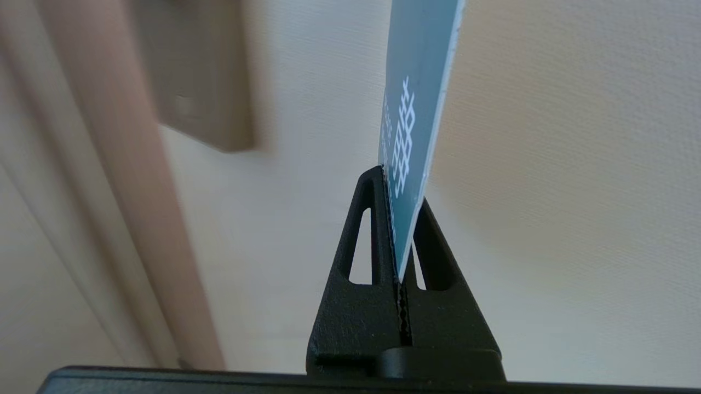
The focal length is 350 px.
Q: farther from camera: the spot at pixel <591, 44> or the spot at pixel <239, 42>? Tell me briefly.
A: That would be the spot at pixel <239, 42>.
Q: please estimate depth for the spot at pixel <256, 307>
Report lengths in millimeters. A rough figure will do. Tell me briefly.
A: I'd say 335 mm.
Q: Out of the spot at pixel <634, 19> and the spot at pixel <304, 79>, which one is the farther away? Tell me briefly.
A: The spot at pixel <304, 79>, it's more distant.
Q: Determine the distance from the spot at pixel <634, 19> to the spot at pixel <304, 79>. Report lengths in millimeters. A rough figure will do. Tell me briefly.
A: It's about 120 mm.
